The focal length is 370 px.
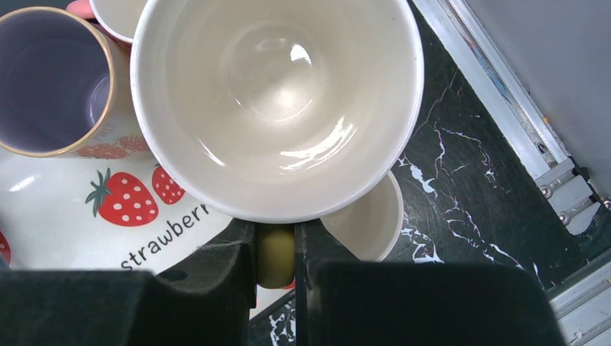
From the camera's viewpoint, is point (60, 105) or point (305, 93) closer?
point (305, 93)

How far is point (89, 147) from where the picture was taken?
8.41 inches

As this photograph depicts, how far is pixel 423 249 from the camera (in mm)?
322

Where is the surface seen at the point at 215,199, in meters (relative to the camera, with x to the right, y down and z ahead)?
(-0.027, 0.008, 0.110)

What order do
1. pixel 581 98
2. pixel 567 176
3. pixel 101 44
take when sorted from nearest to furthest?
pixel 101 44, pixel 581 98, pixel 567 176

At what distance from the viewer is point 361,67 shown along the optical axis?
0.125 m

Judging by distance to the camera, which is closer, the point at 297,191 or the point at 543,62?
the point at 297,191

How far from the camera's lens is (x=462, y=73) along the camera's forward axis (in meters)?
0.320

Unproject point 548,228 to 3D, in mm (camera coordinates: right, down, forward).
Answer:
(213, 48, 322)

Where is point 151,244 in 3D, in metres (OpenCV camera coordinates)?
(-0.135, 0.063, 0.319)

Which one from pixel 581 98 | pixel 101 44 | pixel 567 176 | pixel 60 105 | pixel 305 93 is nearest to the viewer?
pixel 305 93

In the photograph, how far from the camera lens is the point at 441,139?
321 mm

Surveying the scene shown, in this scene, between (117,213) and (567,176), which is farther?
(567,176)

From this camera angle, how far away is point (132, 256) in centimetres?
31.9

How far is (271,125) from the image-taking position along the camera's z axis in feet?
0.457

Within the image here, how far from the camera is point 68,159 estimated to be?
31.8 cm

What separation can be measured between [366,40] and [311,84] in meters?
0.028

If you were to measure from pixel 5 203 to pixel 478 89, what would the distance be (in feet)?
1.429

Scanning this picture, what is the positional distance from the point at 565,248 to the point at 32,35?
434 millimetres

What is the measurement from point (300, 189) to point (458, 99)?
0.251 meters

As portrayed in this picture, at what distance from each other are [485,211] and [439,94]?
4.34 inches

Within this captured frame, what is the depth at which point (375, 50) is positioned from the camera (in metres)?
0.118

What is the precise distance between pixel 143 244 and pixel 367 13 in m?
0.285
